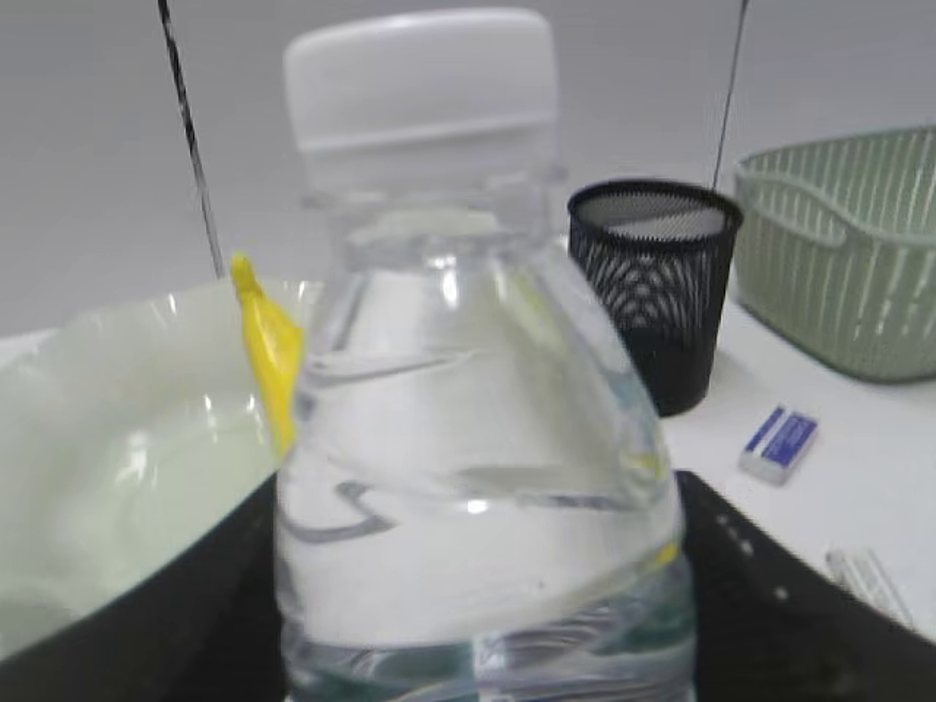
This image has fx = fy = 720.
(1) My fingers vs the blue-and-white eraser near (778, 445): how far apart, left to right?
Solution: right 5.3 inches
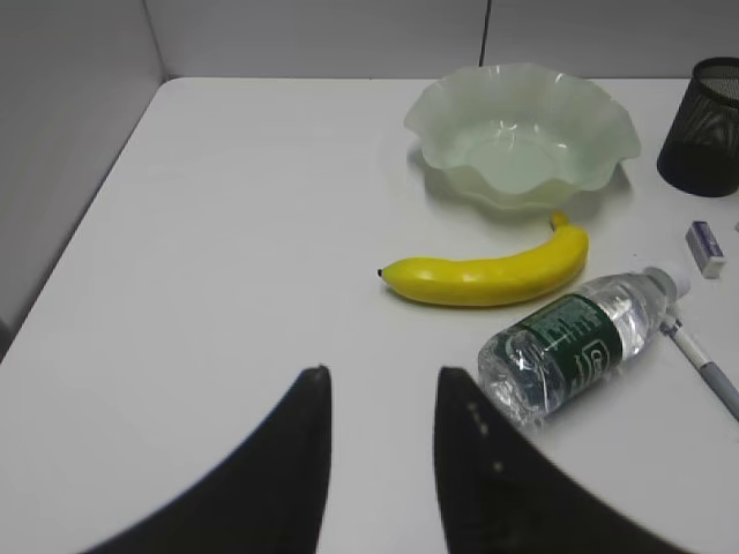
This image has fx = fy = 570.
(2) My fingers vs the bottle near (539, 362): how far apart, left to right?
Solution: right 4.1 inches
